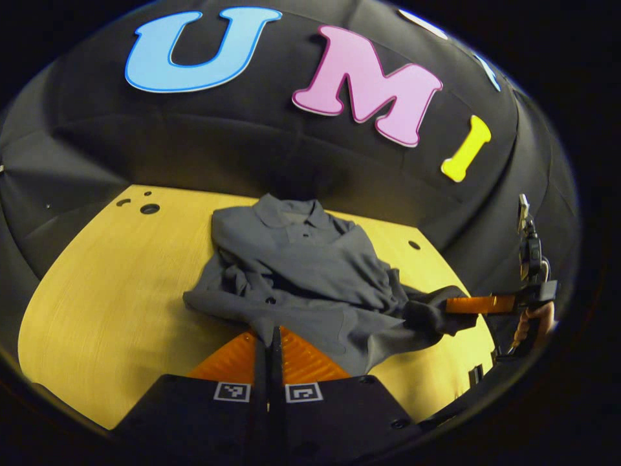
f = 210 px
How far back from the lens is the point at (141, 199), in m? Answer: 0.414 meters.
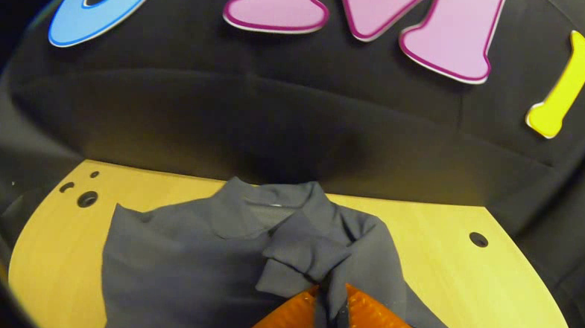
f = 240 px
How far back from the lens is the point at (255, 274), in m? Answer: 0.273 meters.
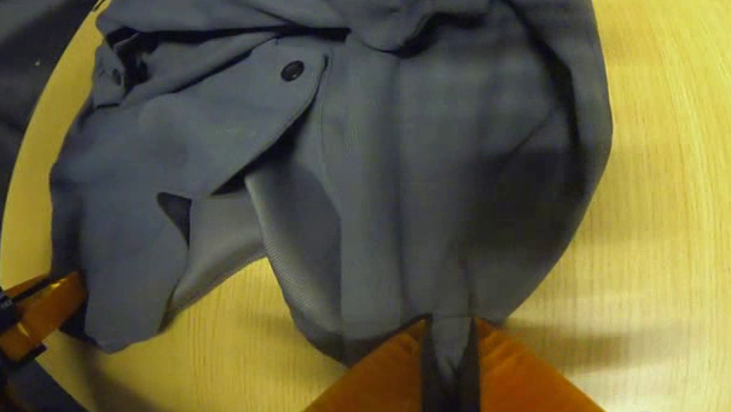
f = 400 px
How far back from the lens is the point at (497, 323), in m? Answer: 0.128 meters.
